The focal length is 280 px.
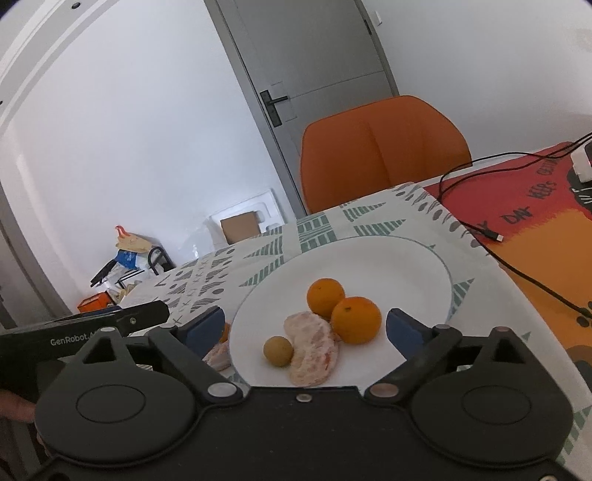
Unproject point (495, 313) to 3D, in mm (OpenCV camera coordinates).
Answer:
(158, 57, 184)

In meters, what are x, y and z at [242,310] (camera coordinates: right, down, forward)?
(-0.064, 0.068, 0.274)

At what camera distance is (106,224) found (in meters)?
1.74

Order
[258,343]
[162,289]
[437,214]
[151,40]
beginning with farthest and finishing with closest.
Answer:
[151,40]
[162,289]
[437,214]
[258,343]

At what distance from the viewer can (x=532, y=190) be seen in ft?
1.04

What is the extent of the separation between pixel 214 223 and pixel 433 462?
1817 millimetres

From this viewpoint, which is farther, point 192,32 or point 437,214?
point 192,32

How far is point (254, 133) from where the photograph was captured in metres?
1.55

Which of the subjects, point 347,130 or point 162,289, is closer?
point 162,289

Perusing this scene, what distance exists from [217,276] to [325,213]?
22.3 centimetres

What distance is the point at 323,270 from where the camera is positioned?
31.1cm

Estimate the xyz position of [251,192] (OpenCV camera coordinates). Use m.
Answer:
(-0.336, -0.327, 1.708)

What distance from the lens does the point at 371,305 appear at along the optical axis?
218 millimetres

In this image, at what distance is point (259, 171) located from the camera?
5.409 feet

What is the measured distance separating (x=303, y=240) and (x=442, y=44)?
1.00 meters

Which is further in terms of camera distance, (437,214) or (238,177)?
(238,177)

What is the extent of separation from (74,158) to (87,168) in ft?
0.56

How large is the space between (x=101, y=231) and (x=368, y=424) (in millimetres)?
2367

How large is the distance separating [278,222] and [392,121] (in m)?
1.17

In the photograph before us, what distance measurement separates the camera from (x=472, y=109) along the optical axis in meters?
0.82

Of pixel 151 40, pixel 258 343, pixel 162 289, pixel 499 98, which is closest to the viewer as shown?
pixel 258 343

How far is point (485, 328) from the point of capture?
0.18 m

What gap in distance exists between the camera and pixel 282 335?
0.26m
